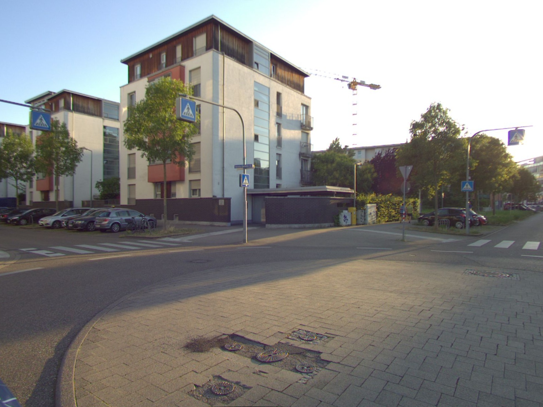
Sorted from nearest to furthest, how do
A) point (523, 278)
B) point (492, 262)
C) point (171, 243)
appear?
point (523, 278)
point (492, 262)
point (171, 243)

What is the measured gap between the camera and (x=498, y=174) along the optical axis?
1233 inches

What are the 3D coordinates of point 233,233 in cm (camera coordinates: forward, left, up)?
(1972, 225, -170)

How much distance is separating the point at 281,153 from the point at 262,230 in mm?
12327

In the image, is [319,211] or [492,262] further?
[319,211]

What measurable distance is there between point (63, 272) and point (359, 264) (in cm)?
822

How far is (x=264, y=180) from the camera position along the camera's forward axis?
30.3 m

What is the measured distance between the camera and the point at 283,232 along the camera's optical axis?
20.0 meters

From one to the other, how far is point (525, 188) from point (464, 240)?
172ft

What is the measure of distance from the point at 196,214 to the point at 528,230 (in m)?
24.1

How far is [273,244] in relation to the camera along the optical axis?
15.9m

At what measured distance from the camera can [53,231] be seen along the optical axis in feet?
76.7

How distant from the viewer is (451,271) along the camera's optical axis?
29.9 feet

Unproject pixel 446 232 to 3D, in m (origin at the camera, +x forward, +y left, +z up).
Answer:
(21.60, -10.74, -1.76)

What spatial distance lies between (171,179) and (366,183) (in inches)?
717

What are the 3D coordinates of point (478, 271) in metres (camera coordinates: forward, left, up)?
(8.91, -5.21, -1.68)

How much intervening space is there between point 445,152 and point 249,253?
1467 centimetres

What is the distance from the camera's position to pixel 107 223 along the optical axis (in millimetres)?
20609

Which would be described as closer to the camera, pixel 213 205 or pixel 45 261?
pixel 45 261

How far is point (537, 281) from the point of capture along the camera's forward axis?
797 cm

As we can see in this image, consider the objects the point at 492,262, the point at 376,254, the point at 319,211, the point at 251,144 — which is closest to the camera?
the point at 492,262

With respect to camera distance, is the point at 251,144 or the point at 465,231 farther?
the point at 251,144

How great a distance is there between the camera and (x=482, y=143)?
32.4m
